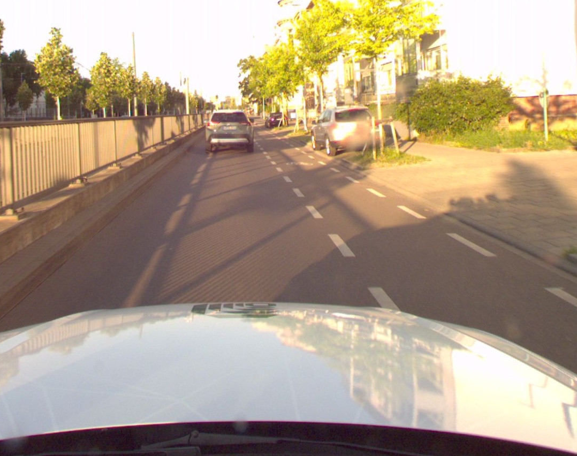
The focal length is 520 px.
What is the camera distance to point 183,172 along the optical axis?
13134 mm

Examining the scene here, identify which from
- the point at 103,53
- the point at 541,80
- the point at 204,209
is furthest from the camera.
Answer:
the point at 103,53

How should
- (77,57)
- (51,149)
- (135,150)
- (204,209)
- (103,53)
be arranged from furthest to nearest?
(103,53) → (77,57) → (135,150) → (204,209) → (51,149)

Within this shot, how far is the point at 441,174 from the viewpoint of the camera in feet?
38.1

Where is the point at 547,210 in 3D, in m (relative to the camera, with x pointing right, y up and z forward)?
(3.47, 0.30, 7.68)

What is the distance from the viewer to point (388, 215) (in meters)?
8.07

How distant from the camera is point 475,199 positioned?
8824mm

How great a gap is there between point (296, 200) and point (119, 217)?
3044 mm

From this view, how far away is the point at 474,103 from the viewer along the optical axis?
17958 millimetres

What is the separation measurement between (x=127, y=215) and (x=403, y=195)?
5024 millimetres

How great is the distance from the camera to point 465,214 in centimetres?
788

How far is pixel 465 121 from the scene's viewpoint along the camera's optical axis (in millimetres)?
18863

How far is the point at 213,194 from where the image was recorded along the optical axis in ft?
32.2

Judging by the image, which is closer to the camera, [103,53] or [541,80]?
[541,80]

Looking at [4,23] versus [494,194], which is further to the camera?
[4,23]

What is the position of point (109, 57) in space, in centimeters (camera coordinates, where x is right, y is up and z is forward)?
(-1358, 1245, 3636)

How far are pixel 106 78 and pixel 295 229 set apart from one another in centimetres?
3381

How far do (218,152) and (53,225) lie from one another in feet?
42.4

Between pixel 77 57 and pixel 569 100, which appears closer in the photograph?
pixel 569 100

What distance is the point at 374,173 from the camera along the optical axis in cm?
1283

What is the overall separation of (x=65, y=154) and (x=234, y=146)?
12.2 metres

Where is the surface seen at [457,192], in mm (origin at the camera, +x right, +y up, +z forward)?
(2889, 652, 9550)

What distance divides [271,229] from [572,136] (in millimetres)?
14636
